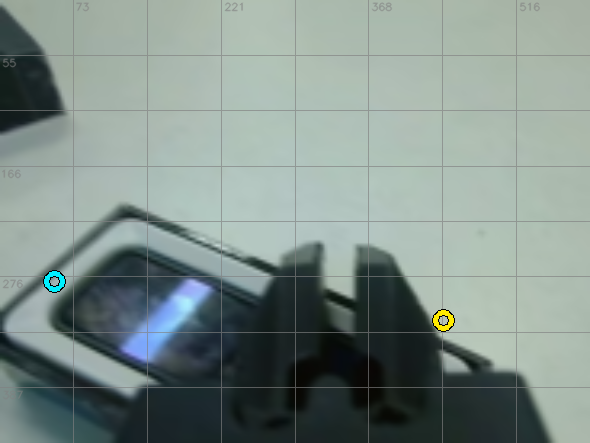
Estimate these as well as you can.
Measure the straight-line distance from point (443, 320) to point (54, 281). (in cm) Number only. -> 10.5
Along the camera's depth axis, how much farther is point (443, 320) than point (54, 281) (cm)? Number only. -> 2.2
